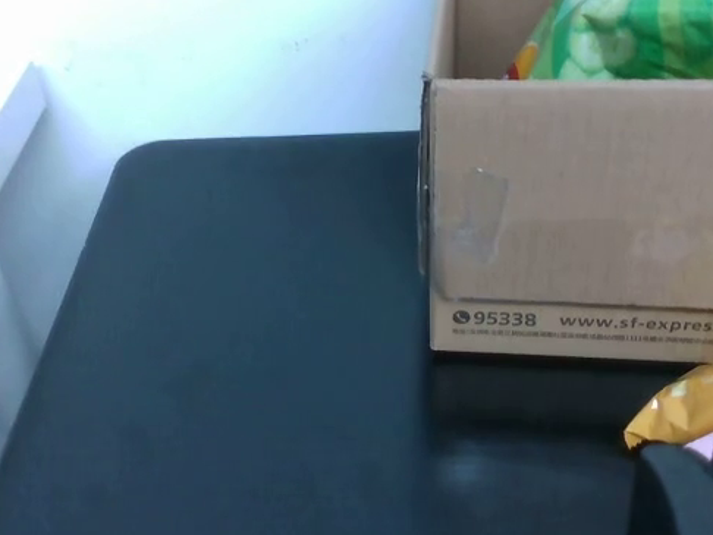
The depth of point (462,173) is 0.369m.
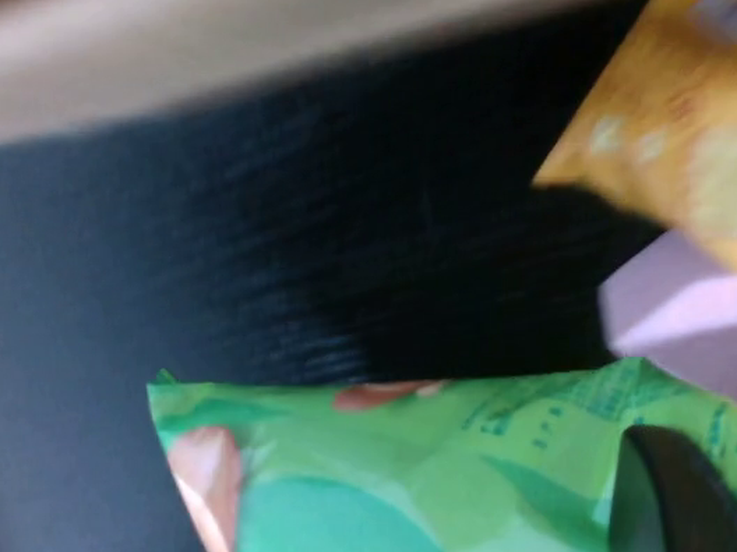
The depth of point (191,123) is 0.258m.
